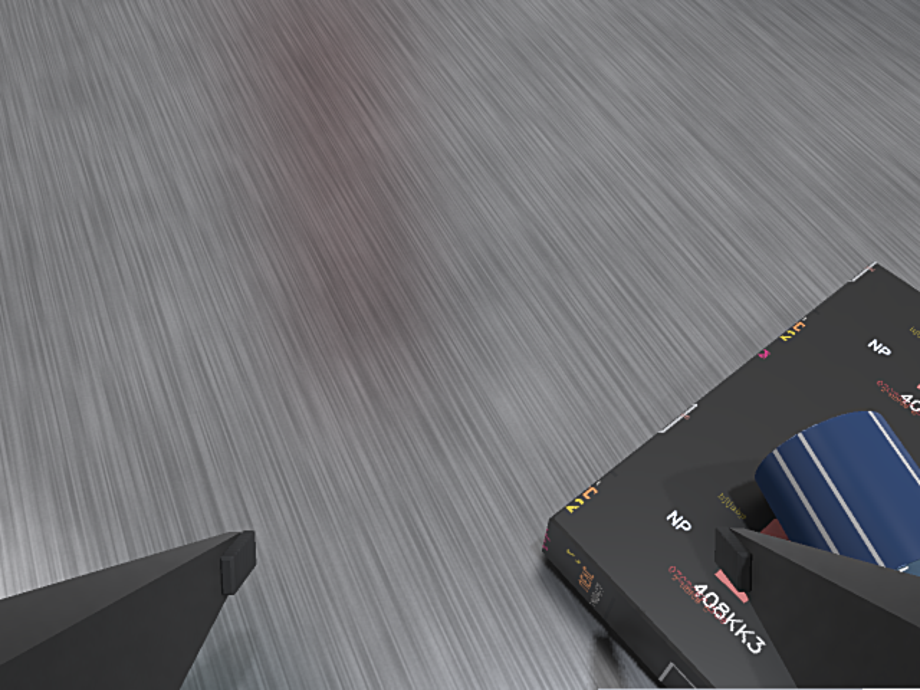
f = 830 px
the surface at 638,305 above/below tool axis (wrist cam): Up: 1.4 inches
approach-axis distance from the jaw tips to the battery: 1.1 inches
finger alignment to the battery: Right: 3.1 inches, then up: 0.1 inches
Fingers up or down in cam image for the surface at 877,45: Up
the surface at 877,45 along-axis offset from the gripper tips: 9.5 inches
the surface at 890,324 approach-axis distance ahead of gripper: 4.0 inches
